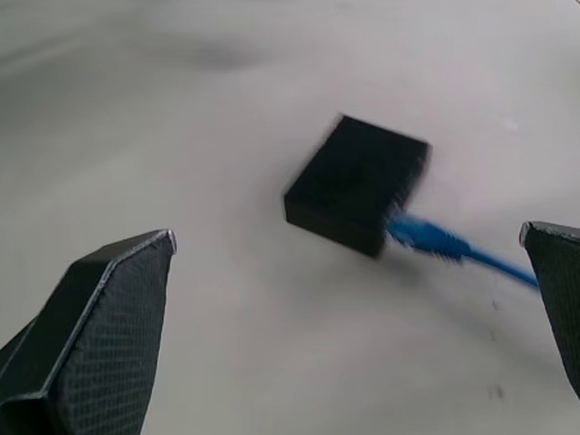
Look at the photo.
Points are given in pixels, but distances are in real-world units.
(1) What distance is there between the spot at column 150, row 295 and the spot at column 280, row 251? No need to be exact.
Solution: 0.12 metres
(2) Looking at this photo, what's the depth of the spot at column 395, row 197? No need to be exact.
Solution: 0.20 metres
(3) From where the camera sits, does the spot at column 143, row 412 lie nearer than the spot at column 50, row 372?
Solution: No
